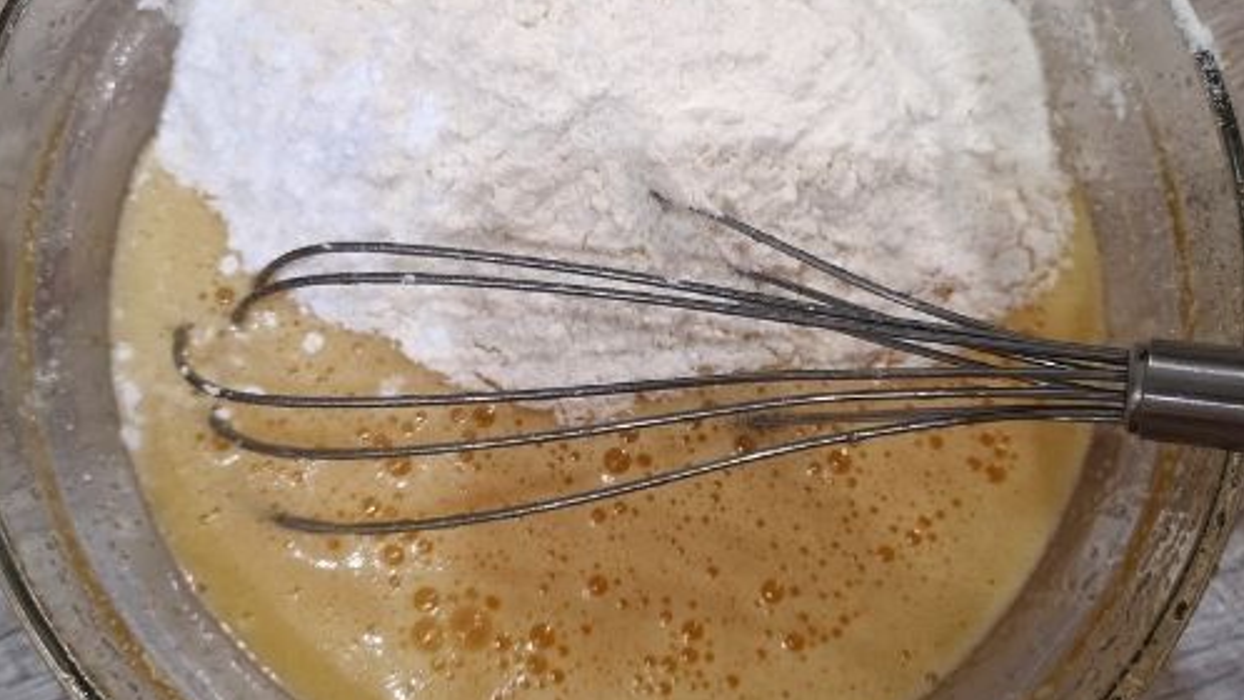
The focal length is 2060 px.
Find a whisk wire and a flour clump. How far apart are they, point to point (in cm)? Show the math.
Whisk wire: pixel (818, 396), depth: about 33.8 cm
Flour clump: pixel (615, 118), depth: about 36.0 cm
Gap across the image: about 5.8 cm
Depth gap = 36.0 - 33.8 = 2.2 cm
Distance = sqrt(gap across the image^2 + depth gap^2) = sqrt(5.8^2 + 2.2^2) = 6.2 cm
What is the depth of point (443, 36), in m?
0.367
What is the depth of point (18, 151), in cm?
37.9
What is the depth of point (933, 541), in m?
0.377
